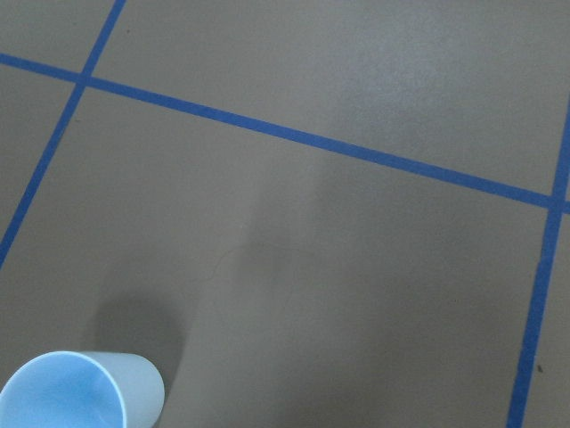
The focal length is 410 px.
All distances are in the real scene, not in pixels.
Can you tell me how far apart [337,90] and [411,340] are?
202 mm

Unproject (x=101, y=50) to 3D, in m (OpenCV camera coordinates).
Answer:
(-0.165, -0.145, 0.368)

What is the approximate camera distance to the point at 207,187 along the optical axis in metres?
0.330

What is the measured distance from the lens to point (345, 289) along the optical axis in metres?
0.304

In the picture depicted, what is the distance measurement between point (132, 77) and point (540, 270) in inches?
14.20

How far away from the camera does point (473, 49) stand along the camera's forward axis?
0.336 metres

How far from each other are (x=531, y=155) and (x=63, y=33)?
41.4 centimetres

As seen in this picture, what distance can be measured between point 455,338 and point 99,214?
28.8 centimetres

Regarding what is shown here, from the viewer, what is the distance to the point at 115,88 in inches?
14.07

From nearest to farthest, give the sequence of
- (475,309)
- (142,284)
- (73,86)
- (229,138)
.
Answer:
(475,309) → (142,284) → (229,138) → (73,86)

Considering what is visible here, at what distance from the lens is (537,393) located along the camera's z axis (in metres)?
0.278

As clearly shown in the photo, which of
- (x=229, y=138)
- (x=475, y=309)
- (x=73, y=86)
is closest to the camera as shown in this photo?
(x=475, y=309)

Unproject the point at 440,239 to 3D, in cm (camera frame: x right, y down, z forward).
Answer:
(11.5, 2.0, 30.6)

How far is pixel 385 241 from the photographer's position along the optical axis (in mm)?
309

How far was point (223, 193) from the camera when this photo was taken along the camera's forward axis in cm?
32.8

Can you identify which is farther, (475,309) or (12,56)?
(12,56)

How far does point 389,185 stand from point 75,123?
0.885ft

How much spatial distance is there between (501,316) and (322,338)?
0.418ft

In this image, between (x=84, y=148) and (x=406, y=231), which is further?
(x=84, y=148)

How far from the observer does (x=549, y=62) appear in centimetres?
32.8

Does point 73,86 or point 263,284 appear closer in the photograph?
point 263,284

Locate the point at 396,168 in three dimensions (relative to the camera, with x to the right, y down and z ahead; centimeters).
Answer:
(8.7, -3.5, 32.0)

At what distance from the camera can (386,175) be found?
320 mm
